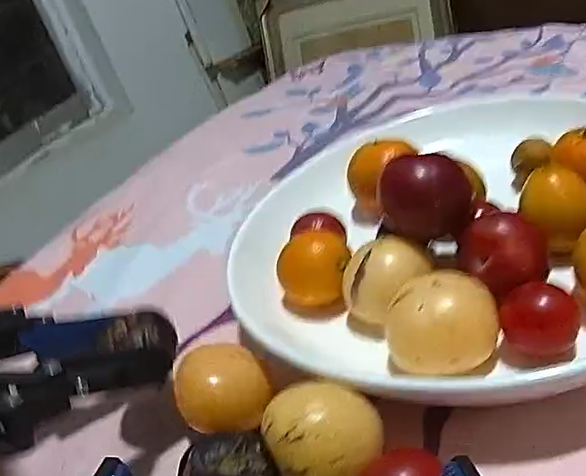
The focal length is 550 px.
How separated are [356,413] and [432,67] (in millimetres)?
523

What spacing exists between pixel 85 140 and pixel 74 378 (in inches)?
54.28

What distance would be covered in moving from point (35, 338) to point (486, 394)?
7.65 inches

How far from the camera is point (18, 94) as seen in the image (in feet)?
4.457

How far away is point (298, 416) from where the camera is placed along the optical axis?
0.166 metres

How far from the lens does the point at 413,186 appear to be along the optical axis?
8.71 inches

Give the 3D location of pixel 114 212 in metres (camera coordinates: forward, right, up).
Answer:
(0.512, -0.172, 0.028)

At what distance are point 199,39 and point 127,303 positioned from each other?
1.464 m

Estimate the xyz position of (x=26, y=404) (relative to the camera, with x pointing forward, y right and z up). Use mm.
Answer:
(157, -87, -51)

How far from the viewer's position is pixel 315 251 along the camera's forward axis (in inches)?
9.73

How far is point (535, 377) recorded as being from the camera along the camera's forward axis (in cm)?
14.6

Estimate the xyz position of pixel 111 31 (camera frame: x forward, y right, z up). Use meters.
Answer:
(1.439, -0.511, 0.608)

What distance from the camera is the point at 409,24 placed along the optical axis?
1.392 metres

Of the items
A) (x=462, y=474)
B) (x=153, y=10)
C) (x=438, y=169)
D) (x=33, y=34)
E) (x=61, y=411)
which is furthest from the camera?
(x=153, y=10)

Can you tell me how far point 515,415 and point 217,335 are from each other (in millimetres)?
163

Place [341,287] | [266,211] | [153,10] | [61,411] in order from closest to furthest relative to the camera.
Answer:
1. [61,411]
2. [341,287]
3. [266,211]
4. [153,10]

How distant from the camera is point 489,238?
0.205m

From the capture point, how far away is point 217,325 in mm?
297

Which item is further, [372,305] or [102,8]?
[102,8]

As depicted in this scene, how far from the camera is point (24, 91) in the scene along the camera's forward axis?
4.503ft

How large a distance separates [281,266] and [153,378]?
0.080 meters

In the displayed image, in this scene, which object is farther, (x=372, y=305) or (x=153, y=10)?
(x=153, y=10)

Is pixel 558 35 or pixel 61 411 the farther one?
pixel 558 35
